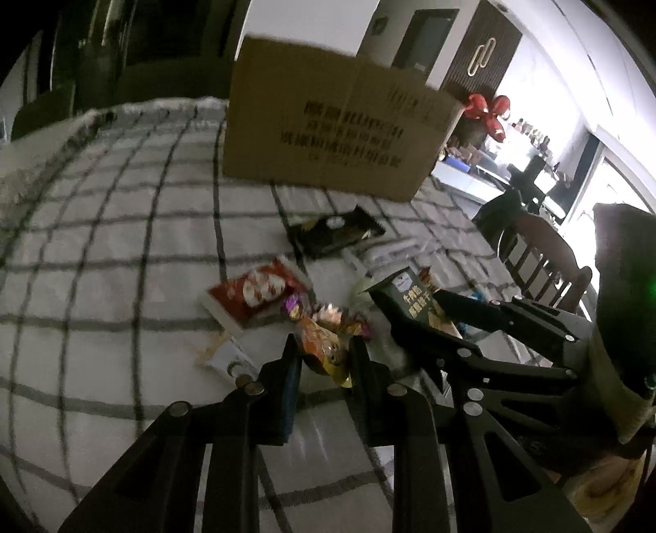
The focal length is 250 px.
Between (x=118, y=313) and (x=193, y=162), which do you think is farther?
(x=193, y=162)

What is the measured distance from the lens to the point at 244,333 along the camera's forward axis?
0.14 m

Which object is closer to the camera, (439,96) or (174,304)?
(174,304)

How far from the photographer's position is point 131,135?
0.840 ft

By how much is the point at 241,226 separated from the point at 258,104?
110 millimetres

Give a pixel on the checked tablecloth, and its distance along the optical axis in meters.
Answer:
[122,245], 0.146 meters

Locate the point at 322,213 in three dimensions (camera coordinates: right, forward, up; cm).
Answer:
(-0.3, 23.7, 6.3)

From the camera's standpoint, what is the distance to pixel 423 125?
0.21 m

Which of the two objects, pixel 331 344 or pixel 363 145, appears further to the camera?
pixel 363 145

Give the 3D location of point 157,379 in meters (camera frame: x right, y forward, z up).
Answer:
(-0.089, 0.105, -0.054)

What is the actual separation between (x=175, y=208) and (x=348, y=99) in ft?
0.59

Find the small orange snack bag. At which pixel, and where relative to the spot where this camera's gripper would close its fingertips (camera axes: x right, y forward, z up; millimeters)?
(322, 342), offset (-1, -23, 7)

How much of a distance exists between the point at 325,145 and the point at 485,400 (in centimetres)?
23.7

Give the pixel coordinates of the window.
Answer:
(607, 193)

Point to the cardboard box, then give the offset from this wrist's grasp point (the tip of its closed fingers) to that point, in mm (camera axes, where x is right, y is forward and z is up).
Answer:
(328, 122), offset (3, 70, 179)

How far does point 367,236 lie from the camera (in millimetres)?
223

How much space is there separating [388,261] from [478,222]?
0.37 metres

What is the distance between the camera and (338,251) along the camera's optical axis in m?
0.21

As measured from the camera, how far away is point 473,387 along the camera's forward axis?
88 millimetres

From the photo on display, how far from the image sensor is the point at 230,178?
0.23 metres

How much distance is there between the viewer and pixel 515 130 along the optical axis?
193.0 cm
